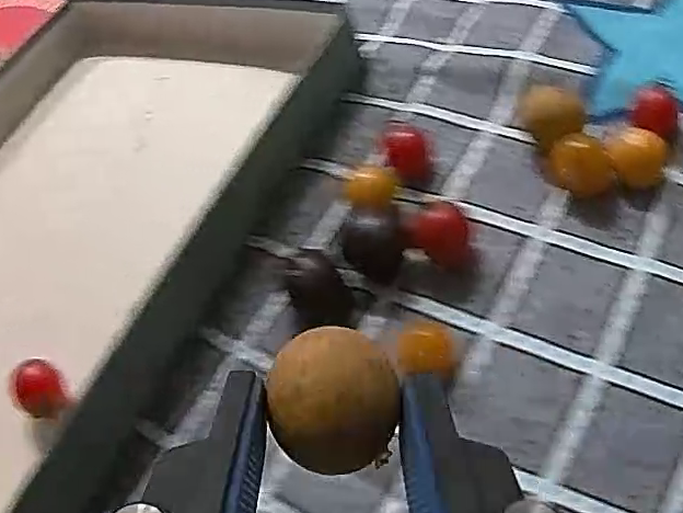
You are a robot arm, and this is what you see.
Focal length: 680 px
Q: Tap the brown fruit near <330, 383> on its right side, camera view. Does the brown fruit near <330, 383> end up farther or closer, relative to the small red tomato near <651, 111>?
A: farther
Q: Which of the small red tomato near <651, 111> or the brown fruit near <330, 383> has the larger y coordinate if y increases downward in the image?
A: the brown fruit
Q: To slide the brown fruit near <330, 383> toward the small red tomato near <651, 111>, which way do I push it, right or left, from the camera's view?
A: right
